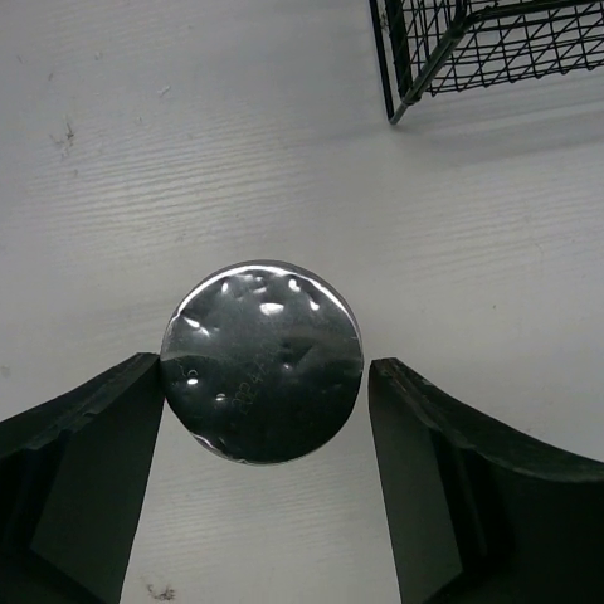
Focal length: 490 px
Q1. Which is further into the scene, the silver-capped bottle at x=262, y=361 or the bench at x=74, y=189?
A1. The bench.

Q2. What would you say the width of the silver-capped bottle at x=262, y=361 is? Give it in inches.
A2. 2.2 inches.

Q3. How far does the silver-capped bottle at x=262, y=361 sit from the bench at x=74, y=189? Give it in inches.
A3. 8.1 inches.

